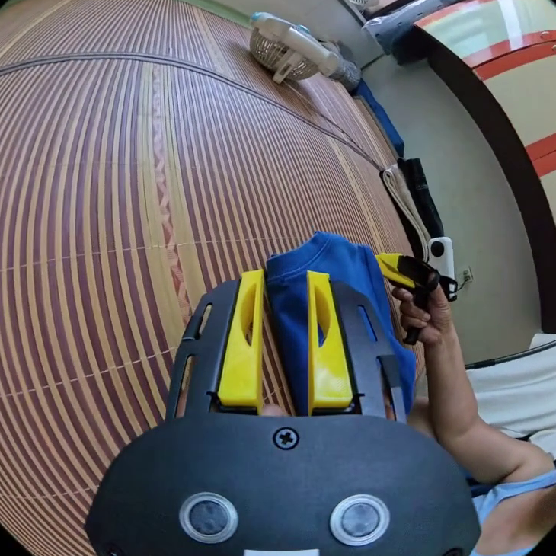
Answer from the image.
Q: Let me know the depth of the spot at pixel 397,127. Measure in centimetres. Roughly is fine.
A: About 224 centimetres from the camera.
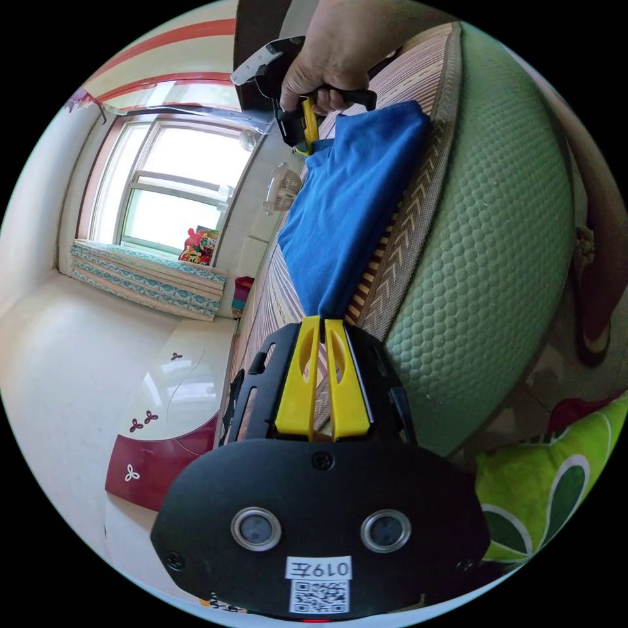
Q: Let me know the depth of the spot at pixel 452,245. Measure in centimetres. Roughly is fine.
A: About 14 centimetres from the camera.
